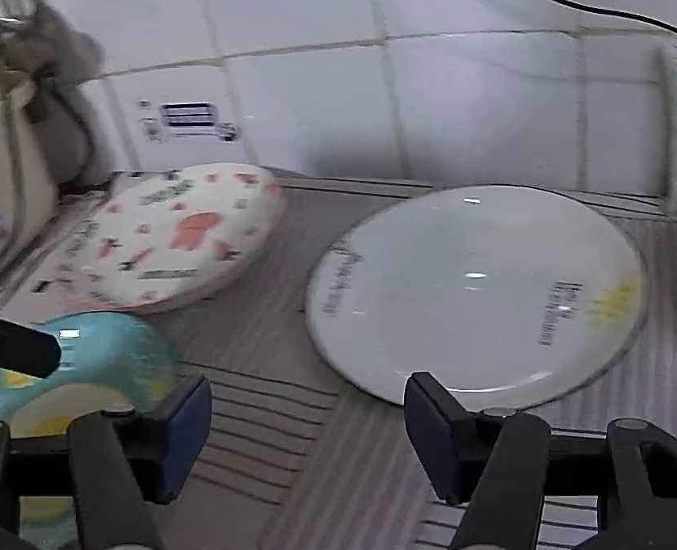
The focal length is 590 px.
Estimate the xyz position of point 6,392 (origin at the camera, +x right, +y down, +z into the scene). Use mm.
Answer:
(-228, 84, 373)

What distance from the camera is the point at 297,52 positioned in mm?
478

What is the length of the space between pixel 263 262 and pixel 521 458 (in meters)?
0.389

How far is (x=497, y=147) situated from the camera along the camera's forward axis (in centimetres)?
46.9

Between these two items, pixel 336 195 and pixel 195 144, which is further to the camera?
pixel 195 144

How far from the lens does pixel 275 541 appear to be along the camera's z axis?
10.87 inches

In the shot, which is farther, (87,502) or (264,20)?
(264,20)

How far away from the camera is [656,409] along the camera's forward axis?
28.5 centimetres

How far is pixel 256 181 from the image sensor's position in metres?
0.516

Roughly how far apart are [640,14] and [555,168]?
0.144 m

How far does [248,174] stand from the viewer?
527mm

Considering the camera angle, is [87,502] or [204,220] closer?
[87,502]

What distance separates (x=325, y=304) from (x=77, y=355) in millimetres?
177

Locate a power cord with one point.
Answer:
(594, 10)

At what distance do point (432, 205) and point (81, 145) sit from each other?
1.391ft

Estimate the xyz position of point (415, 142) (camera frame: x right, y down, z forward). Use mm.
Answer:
(64, -109, 493)

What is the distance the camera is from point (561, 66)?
406 millimetres

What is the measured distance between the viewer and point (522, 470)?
0.080m
